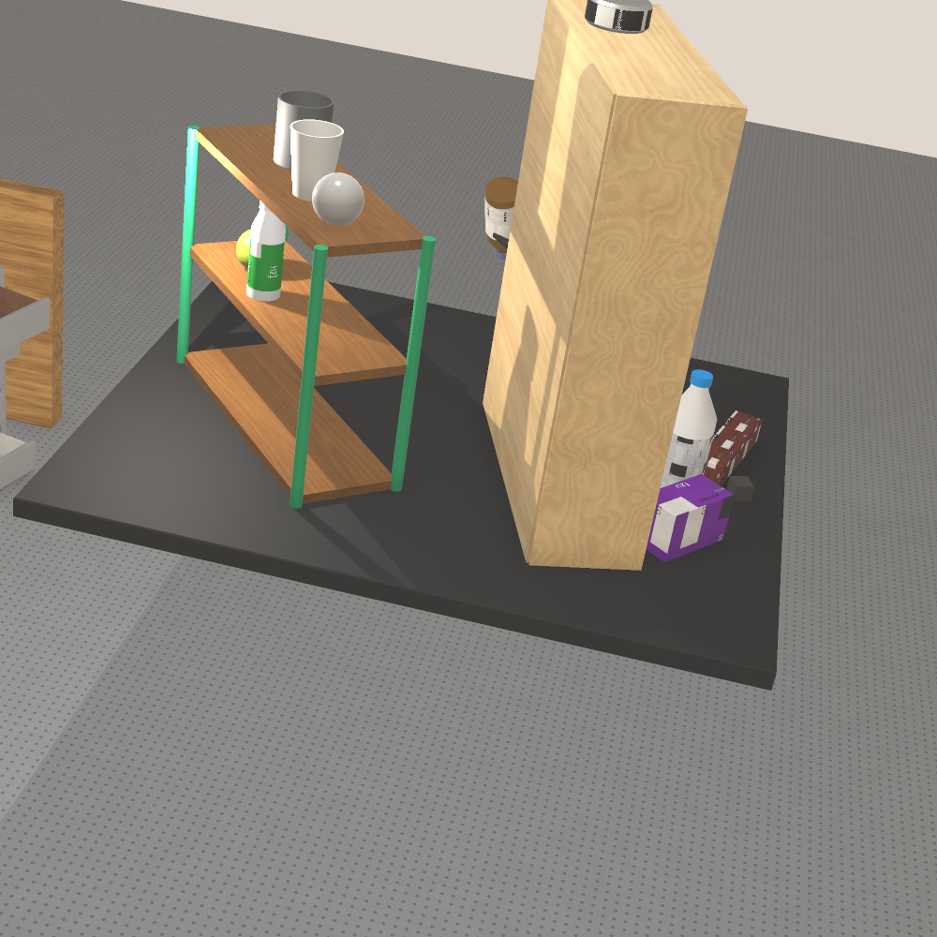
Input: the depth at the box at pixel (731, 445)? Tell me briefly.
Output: 238 centimetres from the camera.
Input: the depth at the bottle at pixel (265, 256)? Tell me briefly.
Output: 219 centimetres from the camera.
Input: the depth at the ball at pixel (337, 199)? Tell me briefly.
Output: 198 centimetres from the camera.
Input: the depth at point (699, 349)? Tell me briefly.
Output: 455 centimetres from the camera.
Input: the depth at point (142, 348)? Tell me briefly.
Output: 408 centimetres from the camera.
